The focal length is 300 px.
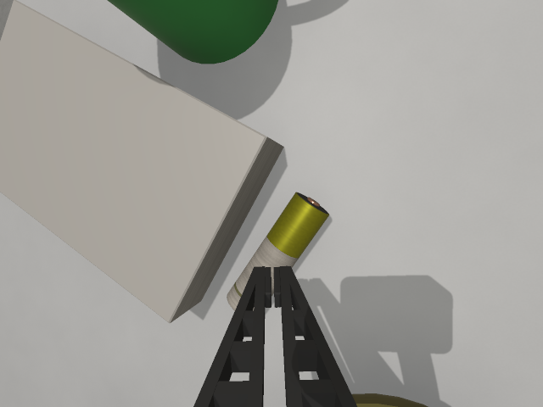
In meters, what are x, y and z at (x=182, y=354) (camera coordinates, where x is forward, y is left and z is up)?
(0.192, 0.057, -0.098)

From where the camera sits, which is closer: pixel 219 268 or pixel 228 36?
pixel 228 36

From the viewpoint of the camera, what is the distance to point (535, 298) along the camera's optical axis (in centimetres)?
13.7

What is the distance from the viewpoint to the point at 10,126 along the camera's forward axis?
0.178 meters

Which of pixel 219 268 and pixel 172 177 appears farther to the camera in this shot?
pixel 219 268

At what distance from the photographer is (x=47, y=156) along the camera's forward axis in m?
0.171

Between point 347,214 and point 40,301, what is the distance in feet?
0.774

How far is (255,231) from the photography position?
174 mm

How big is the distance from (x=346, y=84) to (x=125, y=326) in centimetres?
20.9

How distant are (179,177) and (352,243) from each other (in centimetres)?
9.7

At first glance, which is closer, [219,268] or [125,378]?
[219,268]

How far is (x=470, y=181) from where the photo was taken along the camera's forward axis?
14.3 cm

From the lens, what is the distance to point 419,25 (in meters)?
0.146

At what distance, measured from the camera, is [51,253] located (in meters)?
0.219

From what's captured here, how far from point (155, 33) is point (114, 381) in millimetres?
225

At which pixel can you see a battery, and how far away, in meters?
[283, 241], 0.148 meters

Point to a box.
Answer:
[123, 162]

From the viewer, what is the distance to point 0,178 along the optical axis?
18.2 centimetres

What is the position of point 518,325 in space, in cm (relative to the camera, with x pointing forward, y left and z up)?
(14.0, -11.7, -5.7)
